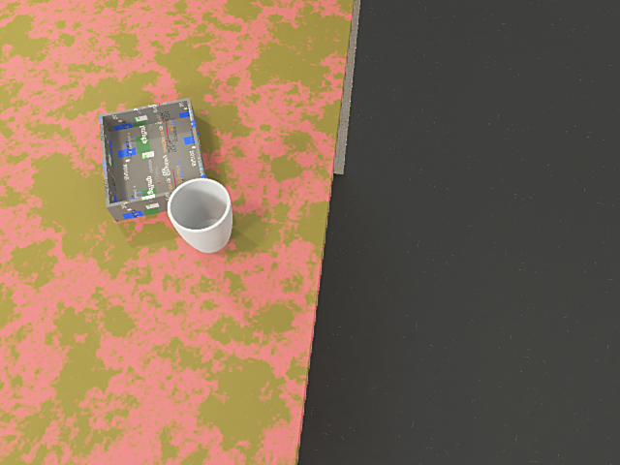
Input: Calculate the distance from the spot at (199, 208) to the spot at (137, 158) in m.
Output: Roughly 0.16 m.
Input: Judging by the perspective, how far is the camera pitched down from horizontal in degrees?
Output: Roughly 63 degrees.
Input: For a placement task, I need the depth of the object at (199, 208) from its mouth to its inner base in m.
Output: Roughly 0.09 m.
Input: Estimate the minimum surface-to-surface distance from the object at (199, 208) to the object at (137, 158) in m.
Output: Roughly 0.02 m.
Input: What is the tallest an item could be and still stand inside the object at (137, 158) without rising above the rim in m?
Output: Roughly 0.04 m.
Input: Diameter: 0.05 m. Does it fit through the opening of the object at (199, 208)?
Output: Yes.
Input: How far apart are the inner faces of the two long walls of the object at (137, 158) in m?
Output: Roughly 0.13 m.
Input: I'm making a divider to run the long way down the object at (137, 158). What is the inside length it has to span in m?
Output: Roughly 0.16 m.
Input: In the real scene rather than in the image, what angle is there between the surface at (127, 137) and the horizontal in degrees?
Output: Roughly 0 degrees.
